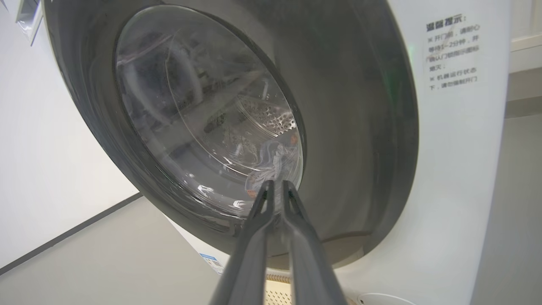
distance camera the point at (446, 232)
about 18 cm
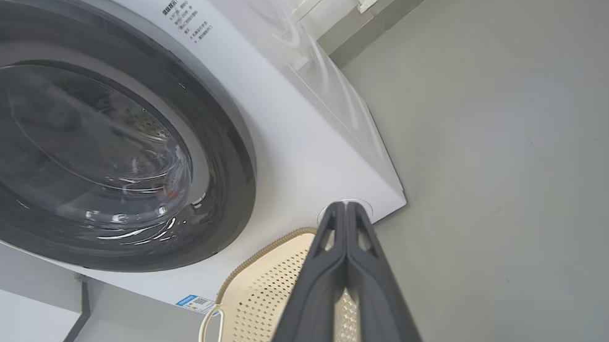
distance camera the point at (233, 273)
about 60 cm
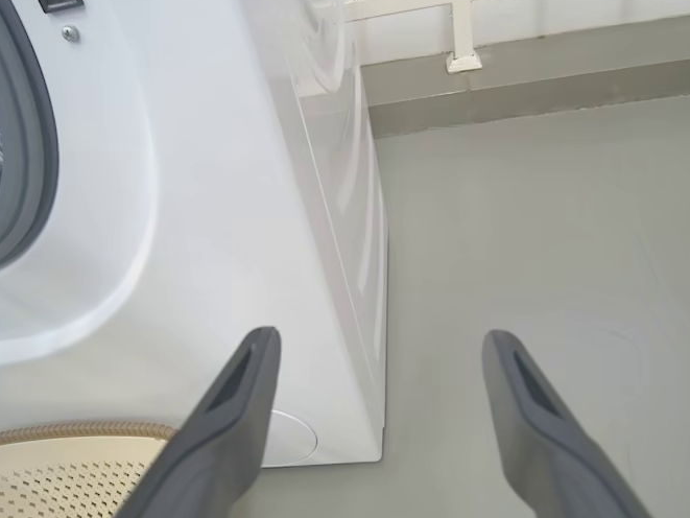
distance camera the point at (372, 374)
about 46 cm
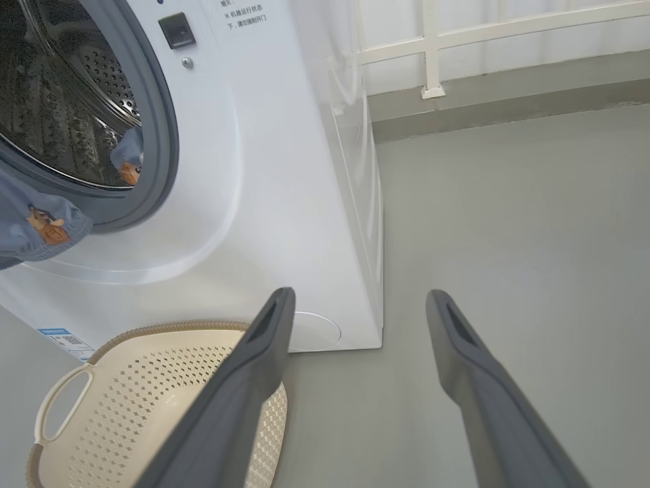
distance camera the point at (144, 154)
about 32 cm
